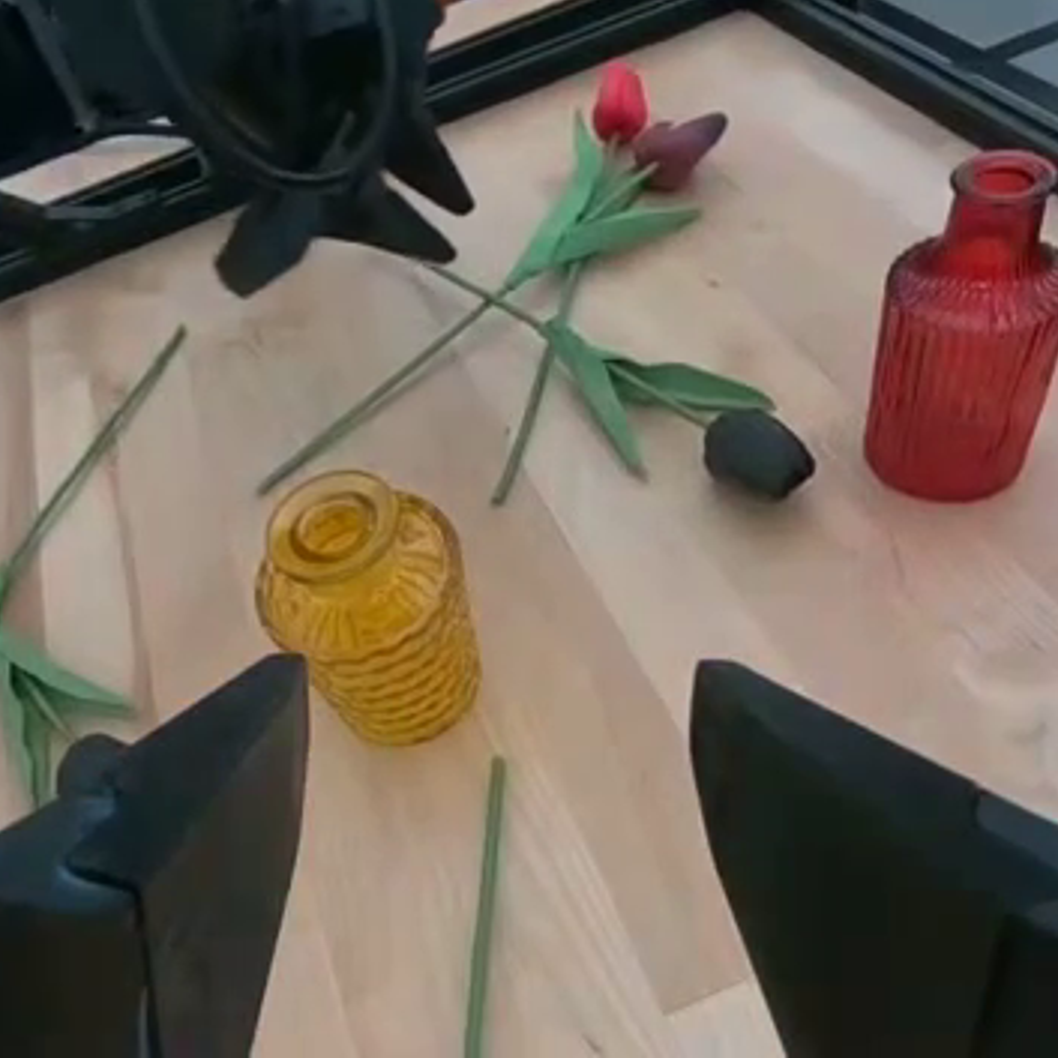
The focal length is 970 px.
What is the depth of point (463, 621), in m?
0.343
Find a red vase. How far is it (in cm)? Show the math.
Position in the image: (981, 289)
Edges: (916, 492), (1025, 155)
Size in pixels = √((1025 − 916)² + (492 − 155)²) = 354 px
Real size ≈ 12.7 cm
Distance from the camera = focal length × real size / size in pixels = 970 × 12.7 / 354 = 34.8 cm
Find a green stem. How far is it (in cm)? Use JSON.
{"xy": [493, 801], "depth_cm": 34.5}
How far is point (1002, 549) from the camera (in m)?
0.361
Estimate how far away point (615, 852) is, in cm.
32.4
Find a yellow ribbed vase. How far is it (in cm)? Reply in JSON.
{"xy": [361, 576], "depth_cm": 30.6}
